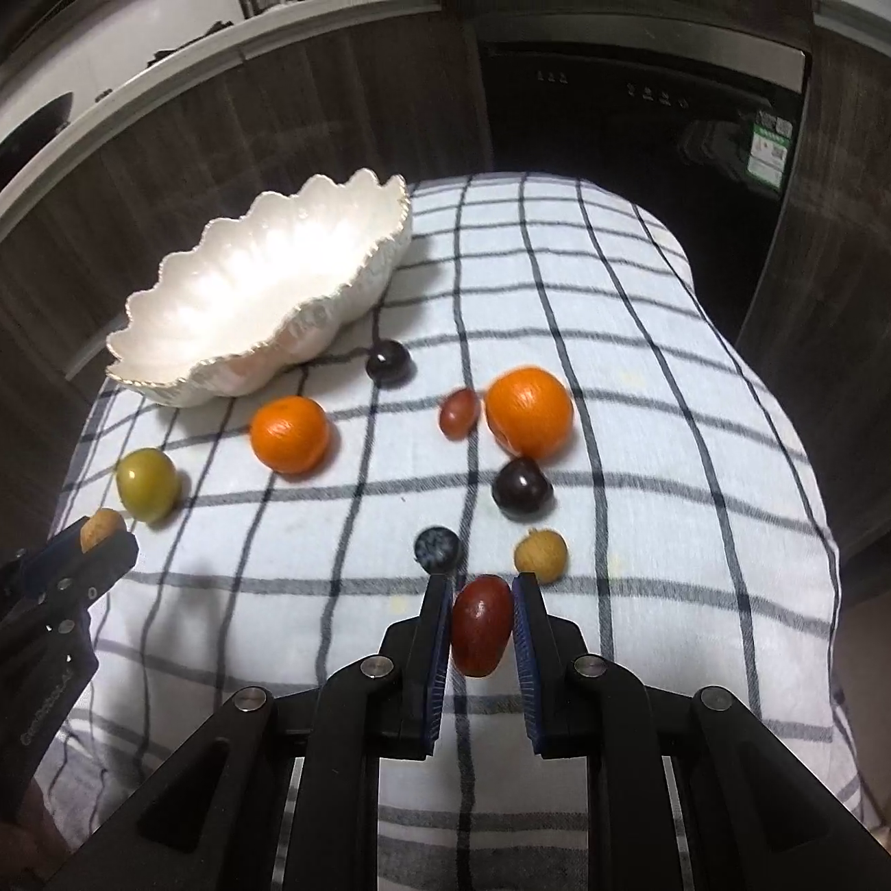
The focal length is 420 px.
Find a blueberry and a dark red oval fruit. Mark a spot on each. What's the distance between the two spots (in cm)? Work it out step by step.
Blueberry: at (434, 545), depth ≈ 18.1 cm
Dark red oval fruit: at (480, 611), depth ≈ 10.5 cm
Gap in the image plane ≈ 2.0 cm
Depth gap = 18.1 - 10.5 = 7.6 cm
Distance = √(gap in the image plane² + depth gap²) = √(2.0² + 7.6²) = 7.9 cm
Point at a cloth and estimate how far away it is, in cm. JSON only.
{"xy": [689, 515], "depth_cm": 17.8}
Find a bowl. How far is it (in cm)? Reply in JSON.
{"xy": [271, 283], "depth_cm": 34.3}
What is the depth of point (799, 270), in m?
0.325
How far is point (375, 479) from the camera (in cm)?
21.9
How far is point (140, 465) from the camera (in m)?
0.199
